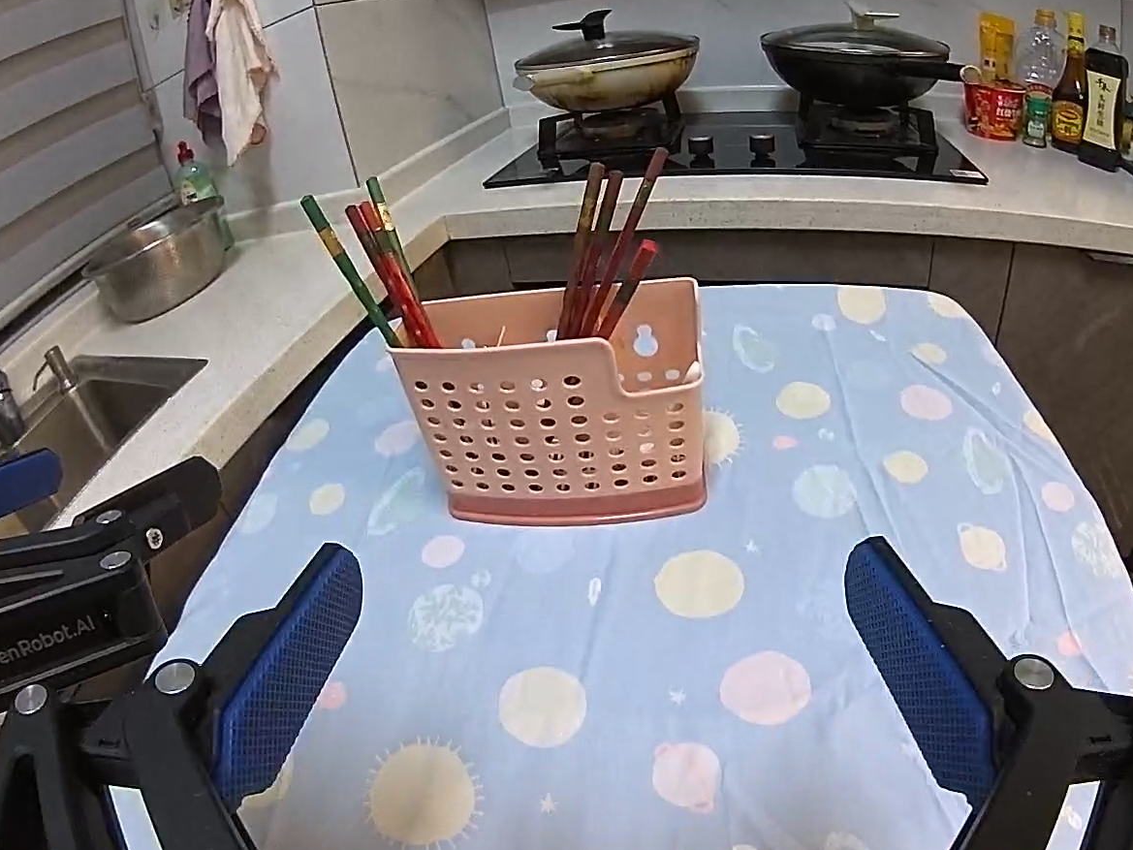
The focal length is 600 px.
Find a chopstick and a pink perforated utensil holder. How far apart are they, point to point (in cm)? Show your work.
Chopstick: at (312, 209), depth ≈ 29.4 cm
Pink perforated utensil holder: at (539, 432), depth ≈ 36.1 cm
Gap across the image ≈ 17.5 cm
Depth gap = 36.1 - 29.4 = 6.7 cm
Total distance = √(gap across the image² + depth gap²) = √(17.5² + 6.7²) = 18.7 cm
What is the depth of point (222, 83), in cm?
69.9
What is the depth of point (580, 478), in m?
0.383
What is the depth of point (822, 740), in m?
0.255
